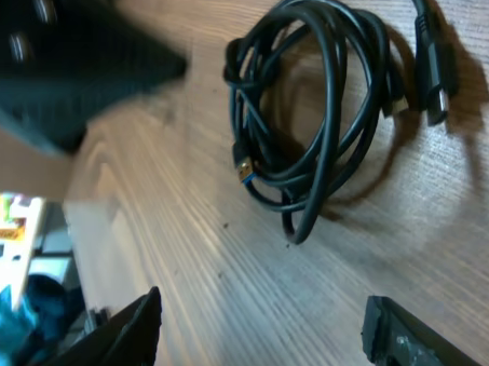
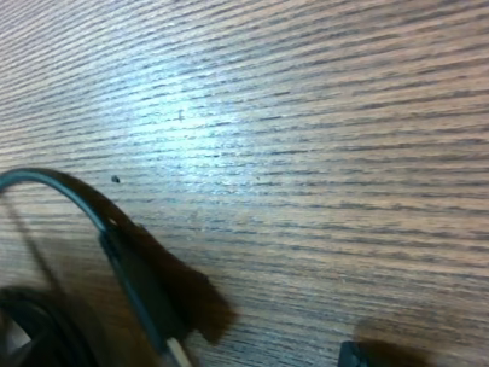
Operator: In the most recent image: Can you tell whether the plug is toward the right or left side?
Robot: Left
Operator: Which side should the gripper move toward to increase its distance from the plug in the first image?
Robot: Left
